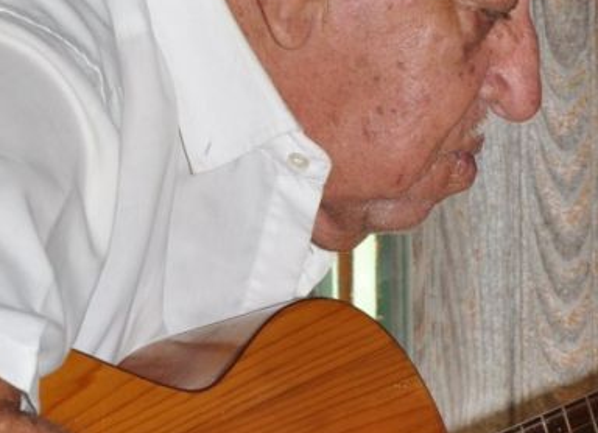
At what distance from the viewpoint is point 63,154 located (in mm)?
1210

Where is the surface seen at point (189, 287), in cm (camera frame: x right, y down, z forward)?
(-11, 7, 171)

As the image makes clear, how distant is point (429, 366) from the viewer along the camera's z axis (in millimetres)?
2371

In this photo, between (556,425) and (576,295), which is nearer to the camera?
(556,425)

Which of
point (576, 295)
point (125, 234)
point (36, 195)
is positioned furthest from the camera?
point (576, 295)

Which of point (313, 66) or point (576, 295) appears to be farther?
point (576, 295)

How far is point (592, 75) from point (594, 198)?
160mm

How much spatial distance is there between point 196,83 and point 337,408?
33 cm

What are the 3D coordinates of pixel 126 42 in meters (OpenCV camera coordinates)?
(-0.14, -0.15, 1.48)

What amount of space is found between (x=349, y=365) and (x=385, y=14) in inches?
13.1

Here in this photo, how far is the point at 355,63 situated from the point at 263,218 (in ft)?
0.62

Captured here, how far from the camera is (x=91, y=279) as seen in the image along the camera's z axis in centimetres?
129

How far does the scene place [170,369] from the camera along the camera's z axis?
154cm

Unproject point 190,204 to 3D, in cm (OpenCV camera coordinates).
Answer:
(-10, -1, 168)

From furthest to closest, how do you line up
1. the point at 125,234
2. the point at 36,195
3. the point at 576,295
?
the point at 576,295 > the point at 125,234 > the point at 36,195

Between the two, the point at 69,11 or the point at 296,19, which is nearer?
the point at 69,11

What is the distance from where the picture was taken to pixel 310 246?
1.82 meters

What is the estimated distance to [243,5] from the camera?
1.62 metres

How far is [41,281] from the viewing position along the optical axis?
113cm

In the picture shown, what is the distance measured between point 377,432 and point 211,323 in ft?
0.63

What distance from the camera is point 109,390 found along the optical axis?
4.66ft

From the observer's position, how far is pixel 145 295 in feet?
5.41

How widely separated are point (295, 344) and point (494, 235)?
0.75 m
